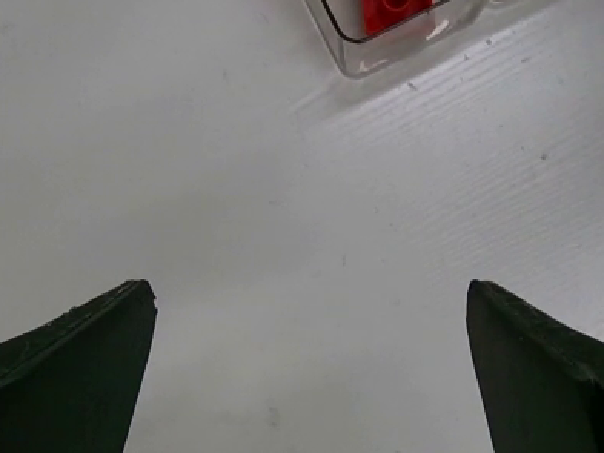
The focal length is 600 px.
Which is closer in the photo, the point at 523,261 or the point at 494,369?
the point at 494,369

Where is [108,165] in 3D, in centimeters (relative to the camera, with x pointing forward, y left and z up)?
(30.7, 9.7, 3.1)

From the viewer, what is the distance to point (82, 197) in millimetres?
308

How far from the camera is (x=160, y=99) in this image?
0.30 m

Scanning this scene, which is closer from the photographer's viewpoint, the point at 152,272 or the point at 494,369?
the point at 494,369

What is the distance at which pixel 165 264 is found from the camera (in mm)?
305

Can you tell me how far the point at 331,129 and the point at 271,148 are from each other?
31 millimetres

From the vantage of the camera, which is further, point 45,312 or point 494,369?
point 45,312

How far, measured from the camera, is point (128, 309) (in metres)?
0.14

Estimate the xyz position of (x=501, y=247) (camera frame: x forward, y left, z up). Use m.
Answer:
(0.292, -0.098, -0.011)

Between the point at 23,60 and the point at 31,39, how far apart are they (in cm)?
1.2

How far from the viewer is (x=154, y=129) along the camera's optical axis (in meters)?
0.30

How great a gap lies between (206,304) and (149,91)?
0.364 feet

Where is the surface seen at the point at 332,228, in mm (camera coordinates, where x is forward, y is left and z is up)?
(298, -15, -1)

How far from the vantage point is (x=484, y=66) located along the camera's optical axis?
29.3 cm

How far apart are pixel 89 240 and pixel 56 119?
0.06 metres

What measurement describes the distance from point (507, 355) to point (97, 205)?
0.24 m

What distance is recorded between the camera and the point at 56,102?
0.31 metres

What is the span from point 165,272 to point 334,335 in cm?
9.0

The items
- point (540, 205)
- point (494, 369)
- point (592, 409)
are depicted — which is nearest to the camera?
point (592, 409)

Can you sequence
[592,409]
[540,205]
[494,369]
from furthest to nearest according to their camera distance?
[540,205] → [494,369] → [592,409]

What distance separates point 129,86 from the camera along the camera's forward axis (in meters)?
0.31

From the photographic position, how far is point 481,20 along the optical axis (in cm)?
29.2
